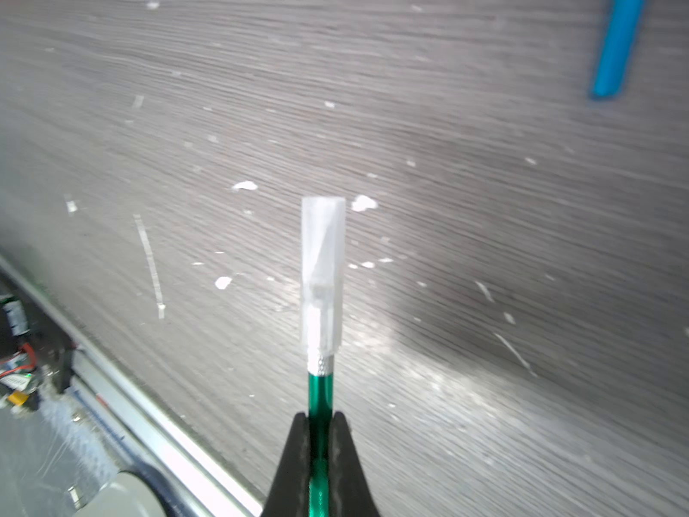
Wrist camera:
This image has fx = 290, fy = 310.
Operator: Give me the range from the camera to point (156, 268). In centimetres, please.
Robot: about 21.0 cm
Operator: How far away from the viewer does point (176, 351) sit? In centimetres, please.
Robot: about 21.2 cm
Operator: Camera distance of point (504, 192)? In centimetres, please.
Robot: about 12.1 cm
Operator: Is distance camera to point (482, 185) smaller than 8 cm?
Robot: no
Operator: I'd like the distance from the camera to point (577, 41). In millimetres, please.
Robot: about 108 mm
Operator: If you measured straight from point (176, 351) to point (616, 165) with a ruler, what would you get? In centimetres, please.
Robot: about 26.5 cm
